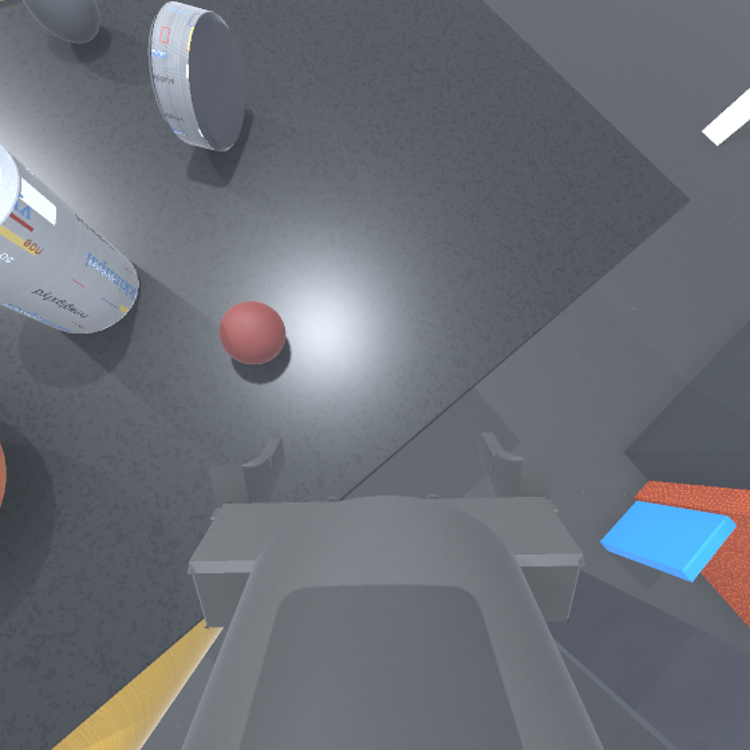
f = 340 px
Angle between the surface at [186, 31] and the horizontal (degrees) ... 11
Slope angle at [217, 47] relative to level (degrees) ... 90
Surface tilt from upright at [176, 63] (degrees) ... 52
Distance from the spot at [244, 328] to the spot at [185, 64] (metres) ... 0.184
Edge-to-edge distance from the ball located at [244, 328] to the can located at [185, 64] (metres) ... 0.139
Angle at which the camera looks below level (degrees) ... 76
